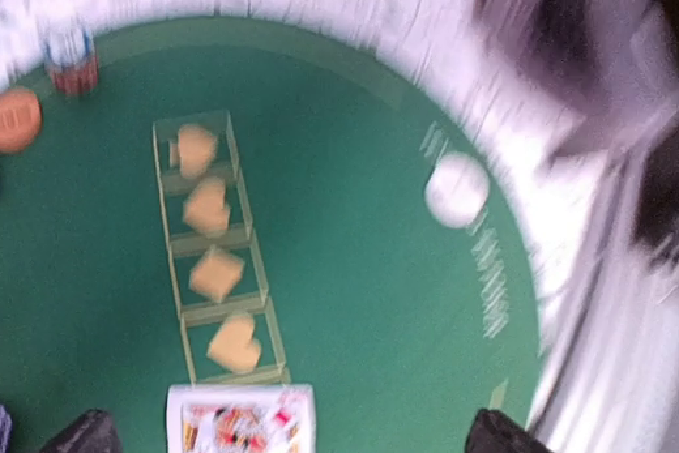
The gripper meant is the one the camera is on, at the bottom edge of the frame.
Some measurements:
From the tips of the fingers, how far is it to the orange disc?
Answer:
0.315m
